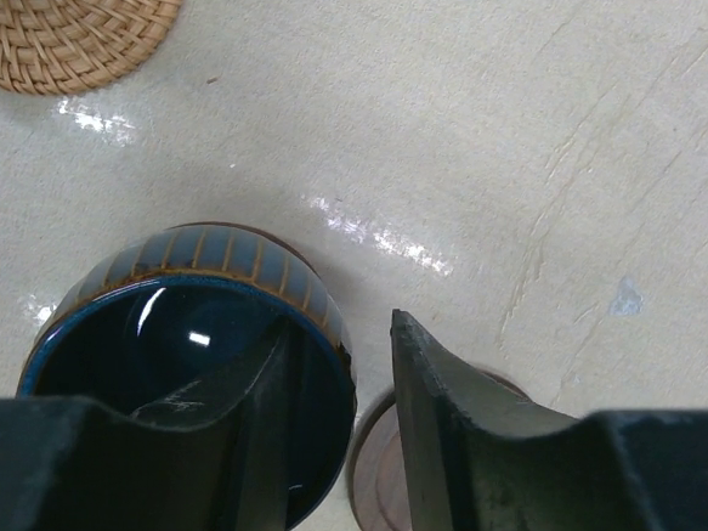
How much depth separates the spot at column 428, row 496 from the spot at column 470, row 99? No need to be exact.
approximately 0.09 metres
Where along the depth axis is the spot at column 225, row 473, counting from the camera? No need to be exact.
approximately 0.07 metres
Tell me how much more distant the spot at column 652, row 111 is than the spot at column 148, row 233. No need to be exact.
approximately 0.03 metres
Find the distance between the spot at column 400, row 21 and the camera. No need to be exact.
approximately 0.17 metres
